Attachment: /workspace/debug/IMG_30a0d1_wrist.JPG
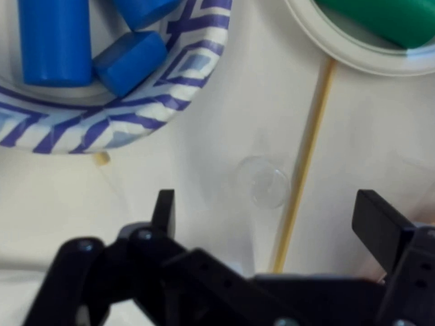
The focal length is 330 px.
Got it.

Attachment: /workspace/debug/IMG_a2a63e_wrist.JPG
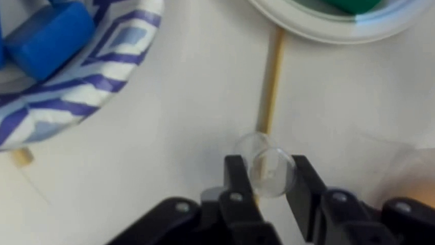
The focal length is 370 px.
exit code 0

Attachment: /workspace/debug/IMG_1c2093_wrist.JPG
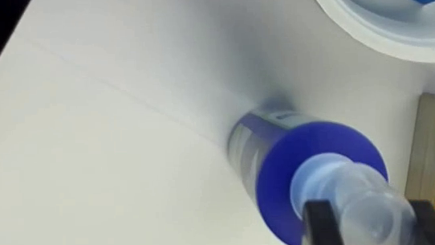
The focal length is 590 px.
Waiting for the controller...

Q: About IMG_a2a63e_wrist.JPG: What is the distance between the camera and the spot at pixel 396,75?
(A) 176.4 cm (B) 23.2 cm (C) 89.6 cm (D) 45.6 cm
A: B
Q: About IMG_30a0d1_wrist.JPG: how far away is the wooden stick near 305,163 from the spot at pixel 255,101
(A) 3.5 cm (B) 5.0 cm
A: B
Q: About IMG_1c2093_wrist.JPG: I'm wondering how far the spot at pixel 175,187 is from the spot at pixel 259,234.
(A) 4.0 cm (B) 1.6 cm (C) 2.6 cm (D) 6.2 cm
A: D
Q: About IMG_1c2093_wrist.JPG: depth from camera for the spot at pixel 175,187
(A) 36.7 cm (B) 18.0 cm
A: A
